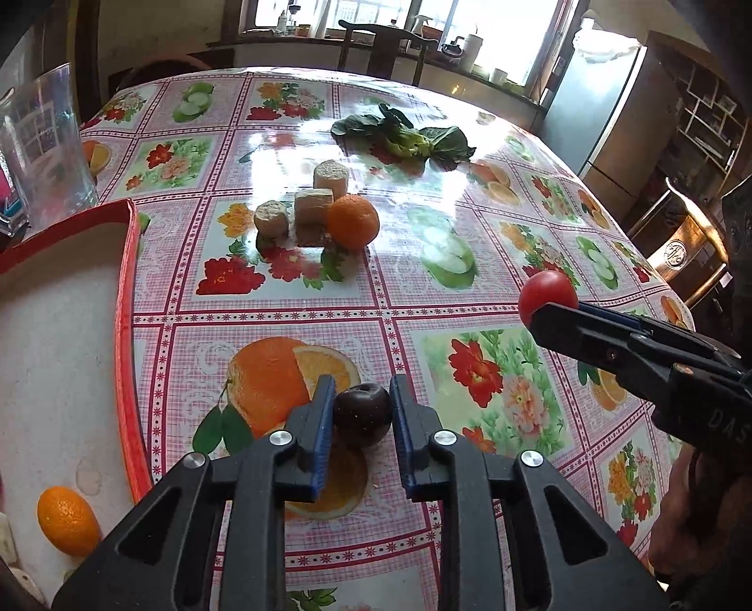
<question>Distance, the red-rimmed white tray near (x=127, y=301) to the dark plum near (x=363, y=412)? A rough figure will do. Answer in a sentence.</question>
<answer>The straight-line distance between the red-rimmed white tray and the dark plum is 13 centimeters.</answer>
<question>Let me know whether the orange exceeds 2 centimeters in width.</question>
<answer>yep</answer>
<question>What is the distance between the camera and the orange? A rough figure will do. Answer in a sentence.</question>
<answer>Judging by eye, the orange is 17 centimeters from the camera.</answer>
